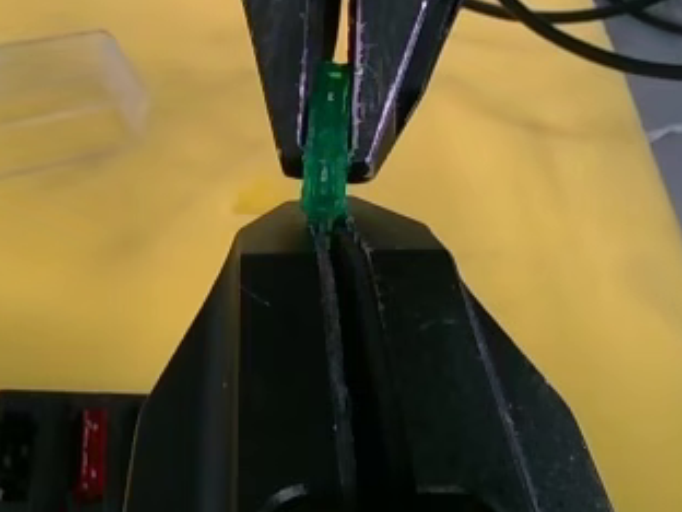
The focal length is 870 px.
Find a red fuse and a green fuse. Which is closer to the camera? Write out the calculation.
Red fuse: at (90, 489), depth ≈ 17.5 cm
Green fuse: at (328, 123), depth ≈ 9.1 cm
Compare the depths: 9.1 < 17.5
Answer: green fuse
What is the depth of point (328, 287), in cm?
7.4
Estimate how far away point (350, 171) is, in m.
0.094
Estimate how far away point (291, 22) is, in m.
0.089
